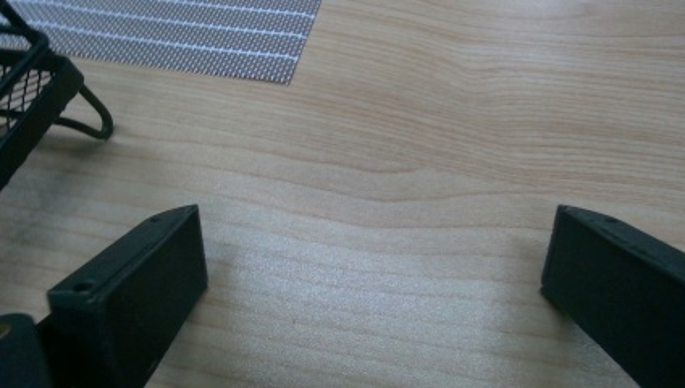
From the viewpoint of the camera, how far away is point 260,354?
0.091 metres

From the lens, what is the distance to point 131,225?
0.106m

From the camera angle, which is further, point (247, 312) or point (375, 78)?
point (375, 78)

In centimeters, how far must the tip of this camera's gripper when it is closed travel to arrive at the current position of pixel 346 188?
1.1

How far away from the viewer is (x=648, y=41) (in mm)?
139

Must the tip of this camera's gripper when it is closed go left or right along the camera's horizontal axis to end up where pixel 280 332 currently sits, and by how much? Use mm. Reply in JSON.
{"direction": "left", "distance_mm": 25}

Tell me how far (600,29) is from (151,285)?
18.1cm

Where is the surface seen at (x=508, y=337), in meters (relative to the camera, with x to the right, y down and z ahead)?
(0.044, 0.038, 0.092)

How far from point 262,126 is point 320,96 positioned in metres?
0.024

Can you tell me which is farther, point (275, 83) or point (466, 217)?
point (275, 83)

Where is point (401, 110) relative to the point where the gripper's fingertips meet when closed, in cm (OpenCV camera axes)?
(1.2, -3.6, 1.2)

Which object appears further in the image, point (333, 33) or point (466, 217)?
point (333, 33)

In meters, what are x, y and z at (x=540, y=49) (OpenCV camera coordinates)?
(0.079, -0.057, 0.138)

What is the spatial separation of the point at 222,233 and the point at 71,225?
0.155 feet

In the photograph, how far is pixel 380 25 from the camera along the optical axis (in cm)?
14.4

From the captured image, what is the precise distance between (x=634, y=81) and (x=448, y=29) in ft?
0.234

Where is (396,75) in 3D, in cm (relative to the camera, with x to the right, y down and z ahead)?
(2.1, -4.5, 13.2)

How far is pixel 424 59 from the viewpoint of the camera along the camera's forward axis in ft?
0.445

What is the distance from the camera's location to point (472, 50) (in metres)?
0.137

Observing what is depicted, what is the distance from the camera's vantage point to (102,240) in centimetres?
10.5

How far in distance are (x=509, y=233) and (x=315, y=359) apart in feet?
0.218

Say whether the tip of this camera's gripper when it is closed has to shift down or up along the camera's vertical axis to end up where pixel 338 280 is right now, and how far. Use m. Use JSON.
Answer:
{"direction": "down", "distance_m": 0.018}

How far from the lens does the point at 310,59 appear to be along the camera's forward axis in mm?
136

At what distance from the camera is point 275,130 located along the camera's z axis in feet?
0.400

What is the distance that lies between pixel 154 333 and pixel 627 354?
0.088m
